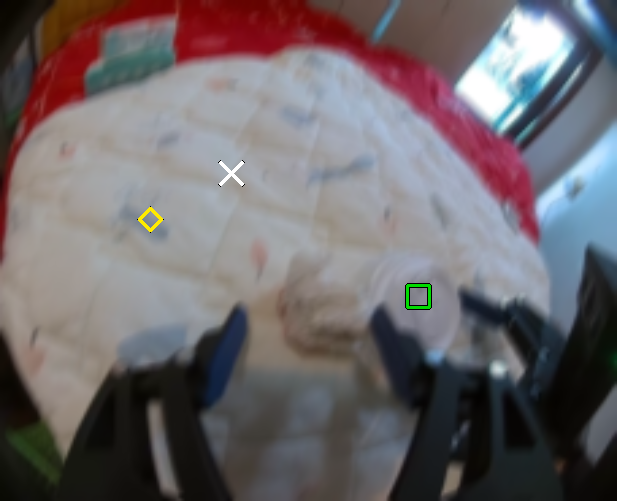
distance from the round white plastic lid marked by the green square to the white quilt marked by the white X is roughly 6.7 in
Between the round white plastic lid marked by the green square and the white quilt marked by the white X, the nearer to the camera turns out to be the round white plastic lid.
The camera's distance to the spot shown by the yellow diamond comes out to 5.2 in.
